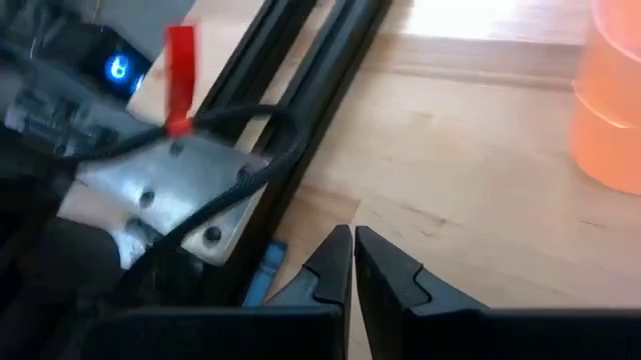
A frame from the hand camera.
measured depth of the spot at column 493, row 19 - 6 inches
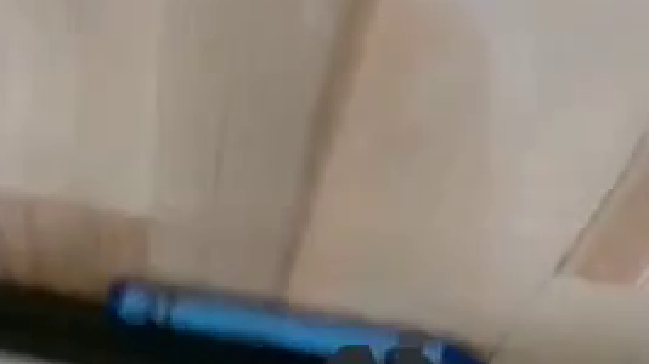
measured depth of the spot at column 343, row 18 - 5 inches
